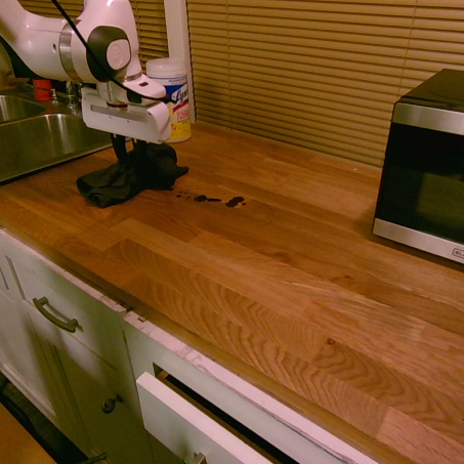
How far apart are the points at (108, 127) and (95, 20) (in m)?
0.23
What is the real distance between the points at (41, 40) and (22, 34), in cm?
3.0
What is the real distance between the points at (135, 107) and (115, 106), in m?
0.05
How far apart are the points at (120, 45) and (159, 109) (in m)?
0.13
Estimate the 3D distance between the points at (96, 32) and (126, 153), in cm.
28.3
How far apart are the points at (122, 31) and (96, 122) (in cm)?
22.4
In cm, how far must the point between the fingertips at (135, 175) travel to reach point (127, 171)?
1.9
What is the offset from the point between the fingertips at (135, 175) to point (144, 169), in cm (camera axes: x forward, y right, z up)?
-1.5, 2.4, 1.2
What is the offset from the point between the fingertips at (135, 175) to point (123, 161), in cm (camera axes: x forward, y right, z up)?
-2.2, -2.0, 2.8
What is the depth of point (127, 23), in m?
0.69
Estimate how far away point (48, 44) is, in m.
0.62
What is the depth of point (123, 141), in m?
0.84
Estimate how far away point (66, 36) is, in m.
0.61
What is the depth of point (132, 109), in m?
0.75
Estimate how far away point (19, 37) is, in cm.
61.6
